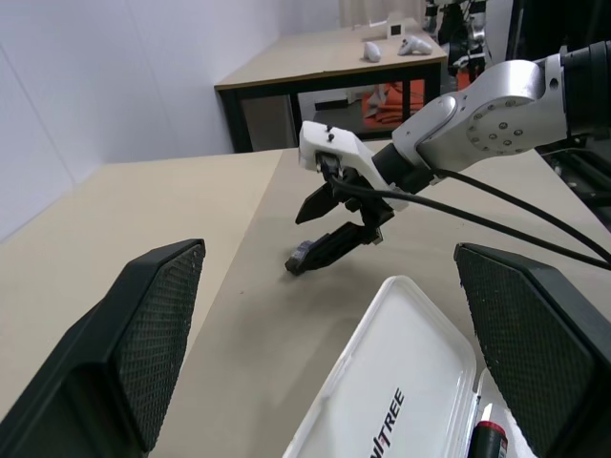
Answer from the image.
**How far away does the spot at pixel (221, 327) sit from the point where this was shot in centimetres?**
34.8

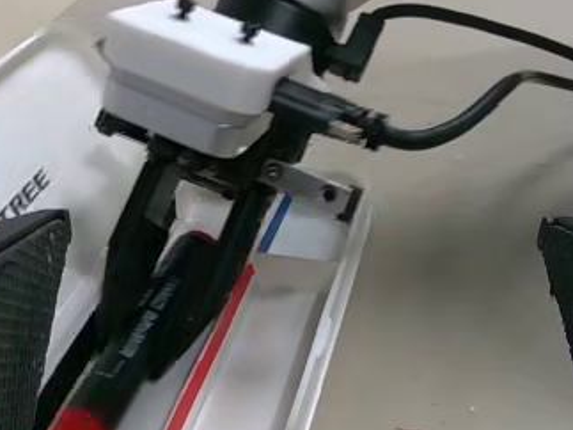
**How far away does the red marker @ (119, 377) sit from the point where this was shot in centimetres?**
22.7

